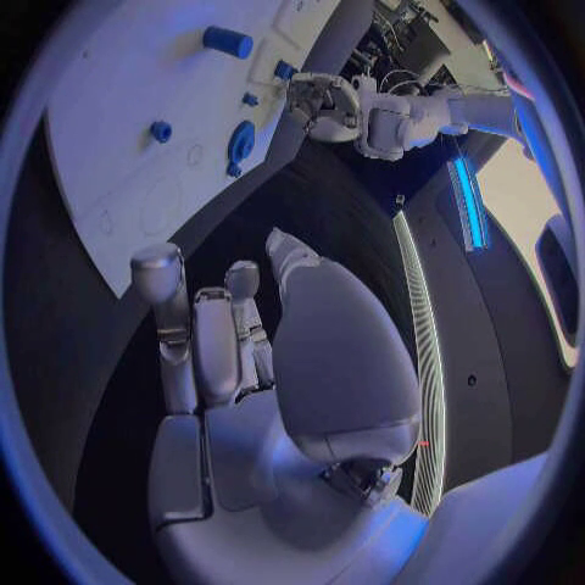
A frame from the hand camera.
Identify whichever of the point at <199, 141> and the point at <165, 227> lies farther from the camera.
the point at <165, 227>

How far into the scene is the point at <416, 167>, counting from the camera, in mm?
1903 millimeters

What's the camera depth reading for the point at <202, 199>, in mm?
228 millimeters

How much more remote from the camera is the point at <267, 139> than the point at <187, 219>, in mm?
100 millimeters

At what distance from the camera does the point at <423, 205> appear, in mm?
1951 millimeters

